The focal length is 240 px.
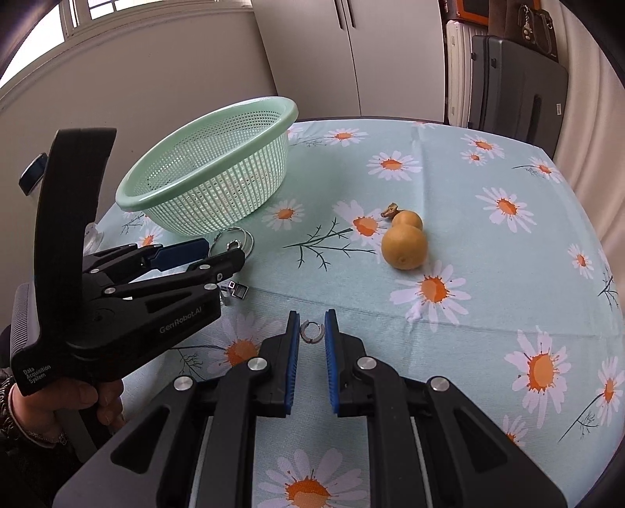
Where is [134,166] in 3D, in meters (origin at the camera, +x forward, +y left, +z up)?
(0.223, 0.219, 0.116)

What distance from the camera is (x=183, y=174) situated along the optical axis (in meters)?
0.288

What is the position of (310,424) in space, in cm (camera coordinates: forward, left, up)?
(11.0, -0.1, -9.1)

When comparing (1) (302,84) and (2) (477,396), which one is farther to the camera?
(1) (302,84)

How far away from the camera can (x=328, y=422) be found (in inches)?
4.30

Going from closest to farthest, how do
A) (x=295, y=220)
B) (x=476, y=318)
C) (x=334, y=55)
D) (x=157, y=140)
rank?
1. (x=476, y=318)
2. (x=295, y=220)
3. (x=157, y=140)
4. (x=334, y=55)

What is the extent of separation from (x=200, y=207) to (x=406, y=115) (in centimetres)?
140.0

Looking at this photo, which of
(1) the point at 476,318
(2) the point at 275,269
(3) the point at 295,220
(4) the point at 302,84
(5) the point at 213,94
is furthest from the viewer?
(4) the point at 302,84

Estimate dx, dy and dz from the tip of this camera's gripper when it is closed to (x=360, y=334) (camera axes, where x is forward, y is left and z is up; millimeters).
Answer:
(8, -30, -8)

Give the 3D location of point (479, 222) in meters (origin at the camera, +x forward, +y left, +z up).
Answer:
(0.167, -0.147, 0.032)

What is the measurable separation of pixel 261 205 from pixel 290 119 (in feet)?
0.299

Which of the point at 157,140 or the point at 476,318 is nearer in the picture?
the point at 476,318

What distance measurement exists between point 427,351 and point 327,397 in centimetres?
6.4

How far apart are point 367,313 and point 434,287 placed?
0.050m

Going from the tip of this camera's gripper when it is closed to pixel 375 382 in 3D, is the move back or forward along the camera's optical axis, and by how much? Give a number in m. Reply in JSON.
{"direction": "back", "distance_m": 0.063}

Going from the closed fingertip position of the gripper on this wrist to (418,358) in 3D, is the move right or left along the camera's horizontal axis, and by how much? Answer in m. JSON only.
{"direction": "right", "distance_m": 0.062}

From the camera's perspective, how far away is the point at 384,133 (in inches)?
11.20

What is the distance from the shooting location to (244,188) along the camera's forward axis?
187mm

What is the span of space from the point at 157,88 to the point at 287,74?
0.842 meters

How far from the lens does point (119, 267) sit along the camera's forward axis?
0.129 metres

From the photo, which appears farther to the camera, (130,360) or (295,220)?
(295,220)

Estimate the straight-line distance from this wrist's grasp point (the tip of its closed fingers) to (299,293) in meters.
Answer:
0.038

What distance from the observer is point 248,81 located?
39.71 inches

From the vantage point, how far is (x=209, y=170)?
0.143 meters

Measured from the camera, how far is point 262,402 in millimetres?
63

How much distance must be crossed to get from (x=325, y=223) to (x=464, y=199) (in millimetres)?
135

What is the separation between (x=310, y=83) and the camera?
1135 millimetres
